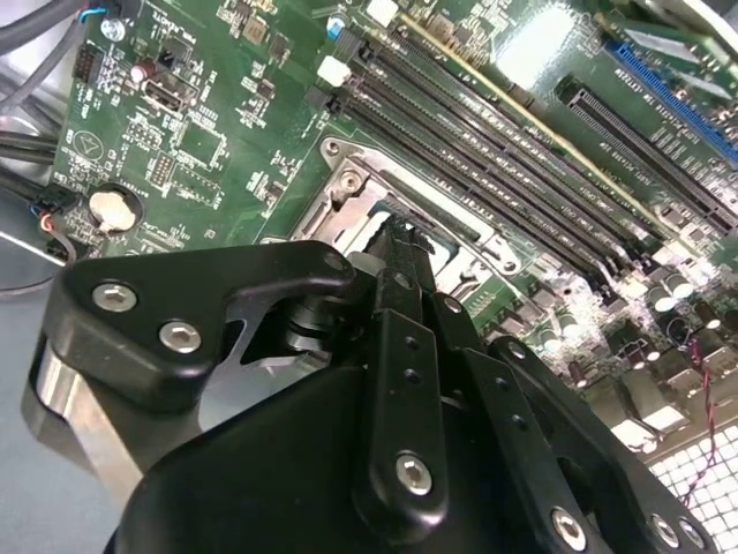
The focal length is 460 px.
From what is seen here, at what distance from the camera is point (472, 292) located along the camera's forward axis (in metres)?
0.212

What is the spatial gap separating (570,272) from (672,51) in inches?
4.46

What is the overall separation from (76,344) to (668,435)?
0.841 feet

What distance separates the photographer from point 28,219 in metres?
0.219

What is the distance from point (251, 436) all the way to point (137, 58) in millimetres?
161

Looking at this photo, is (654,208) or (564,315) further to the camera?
(564,315)

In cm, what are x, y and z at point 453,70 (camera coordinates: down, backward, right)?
(-7.1, -15.8, 3.0)

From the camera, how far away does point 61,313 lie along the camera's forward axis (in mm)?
66

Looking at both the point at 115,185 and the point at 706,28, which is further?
the point at 115,185

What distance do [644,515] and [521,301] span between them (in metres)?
0.142

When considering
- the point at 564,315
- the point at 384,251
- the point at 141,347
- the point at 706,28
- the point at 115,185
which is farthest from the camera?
the point at 564,315

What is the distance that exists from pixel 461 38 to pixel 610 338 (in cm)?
15.9

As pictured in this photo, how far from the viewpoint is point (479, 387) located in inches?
3.47

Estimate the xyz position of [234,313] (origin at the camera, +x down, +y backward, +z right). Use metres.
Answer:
(0.007, -0.087, -0.025)

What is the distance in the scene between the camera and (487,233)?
19.7 cm

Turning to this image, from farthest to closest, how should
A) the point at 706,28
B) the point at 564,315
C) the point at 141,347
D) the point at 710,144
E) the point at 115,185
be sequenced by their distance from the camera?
the point at 564,315 > the point at 115,185 > the point at 710,144 > the point at 706,28 > the point at 141,347

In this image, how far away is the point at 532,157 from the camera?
175mm

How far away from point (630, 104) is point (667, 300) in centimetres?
9.1

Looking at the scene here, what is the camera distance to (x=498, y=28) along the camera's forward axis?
6.00 inches

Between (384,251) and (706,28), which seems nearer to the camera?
(706,28)

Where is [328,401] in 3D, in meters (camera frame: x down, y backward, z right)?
(0.021, -0.077, -0.007)

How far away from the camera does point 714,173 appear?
17.5 centimetres

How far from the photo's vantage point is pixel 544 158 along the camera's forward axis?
0.575 ft
